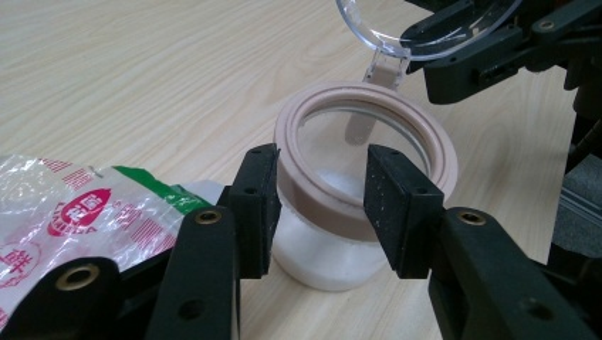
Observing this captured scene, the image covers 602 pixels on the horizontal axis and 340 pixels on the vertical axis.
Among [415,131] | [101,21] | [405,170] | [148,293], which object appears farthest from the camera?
[101,21]

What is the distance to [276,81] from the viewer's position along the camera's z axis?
0.958 feet

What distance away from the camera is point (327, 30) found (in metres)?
0.36

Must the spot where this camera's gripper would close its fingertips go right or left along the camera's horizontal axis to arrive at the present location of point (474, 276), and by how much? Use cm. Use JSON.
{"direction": "right", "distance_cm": 2.1}

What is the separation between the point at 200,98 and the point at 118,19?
15.5 cm

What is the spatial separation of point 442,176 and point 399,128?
0.04 metres

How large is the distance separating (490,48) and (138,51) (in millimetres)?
295

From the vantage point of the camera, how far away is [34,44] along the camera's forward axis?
0.922ft

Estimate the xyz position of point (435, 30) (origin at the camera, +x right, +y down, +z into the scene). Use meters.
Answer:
(0.072, -0.074, 0.163)

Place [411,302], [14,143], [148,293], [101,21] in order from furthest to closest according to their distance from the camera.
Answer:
1. [101,21]
2. [14,143]
3. [411,302]
4. [148,293]

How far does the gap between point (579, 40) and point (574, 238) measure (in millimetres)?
1233

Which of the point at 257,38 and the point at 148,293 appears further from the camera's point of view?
the point at 257,38

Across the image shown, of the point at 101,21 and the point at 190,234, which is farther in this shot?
the point at 101,21

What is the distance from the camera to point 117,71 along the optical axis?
27.3 cm

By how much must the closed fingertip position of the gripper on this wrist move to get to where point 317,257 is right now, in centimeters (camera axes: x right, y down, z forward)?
(-0.1, 4.1, 5.4)

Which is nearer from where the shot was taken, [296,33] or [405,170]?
[405,170]

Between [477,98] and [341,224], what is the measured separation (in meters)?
0.29

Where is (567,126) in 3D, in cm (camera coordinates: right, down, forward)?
(27.1, -4.3, 30.9)

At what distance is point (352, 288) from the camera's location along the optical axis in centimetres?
18.2

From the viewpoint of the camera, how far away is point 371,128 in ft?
0.48

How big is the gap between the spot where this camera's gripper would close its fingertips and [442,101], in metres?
0.07

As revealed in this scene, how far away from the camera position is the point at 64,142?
0.725ft

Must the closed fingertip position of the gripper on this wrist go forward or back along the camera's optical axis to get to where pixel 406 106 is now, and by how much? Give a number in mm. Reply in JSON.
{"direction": "forward", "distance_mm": 23}

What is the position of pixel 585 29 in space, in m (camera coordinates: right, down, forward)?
(0.115, -0.056, 0.123)

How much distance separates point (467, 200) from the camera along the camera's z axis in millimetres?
236

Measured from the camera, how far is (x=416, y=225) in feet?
0.25
